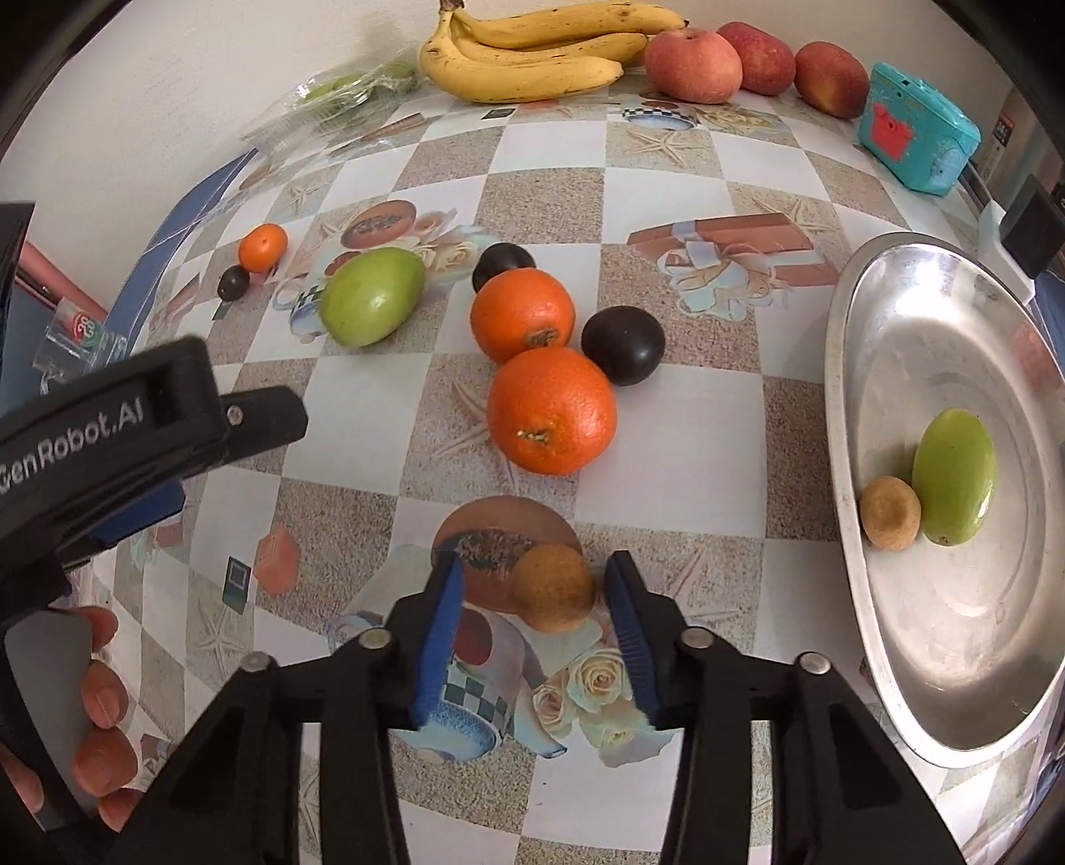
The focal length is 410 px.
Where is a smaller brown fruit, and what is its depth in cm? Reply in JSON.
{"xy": [552, 587], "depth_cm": 11.1}
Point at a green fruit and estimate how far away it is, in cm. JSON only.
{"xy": [371, 295], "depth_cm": 14.6}
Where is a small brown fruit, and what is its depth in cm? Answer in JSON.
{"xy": [878, 509], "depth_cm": 9.8}
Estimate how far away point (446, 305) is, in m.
0.173
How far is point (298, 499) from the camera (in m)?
0.159
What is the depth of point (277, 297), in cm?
20.6
